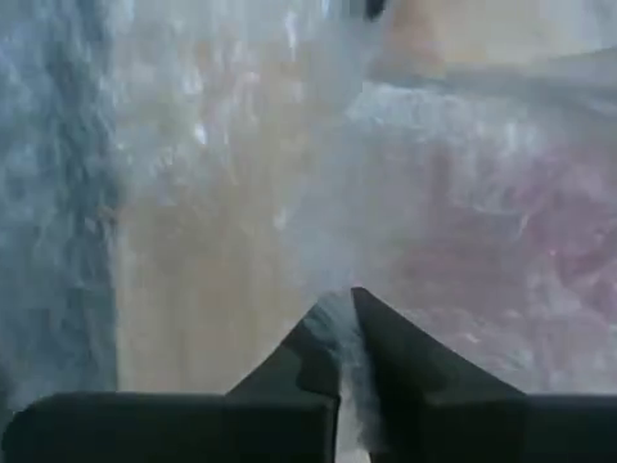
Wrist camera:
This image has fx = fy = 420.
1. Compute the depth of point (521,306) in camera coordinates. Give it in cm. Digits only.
25.0
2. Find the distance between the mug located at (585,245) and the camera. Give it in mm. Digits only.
281
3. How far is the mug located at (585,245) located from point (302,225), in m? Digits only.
0.196
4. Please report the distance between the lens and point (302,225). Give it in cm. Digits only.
23.5
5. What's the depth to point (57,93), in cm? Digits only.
23.3
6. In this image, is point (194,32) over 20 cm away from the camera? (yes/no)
Yes.
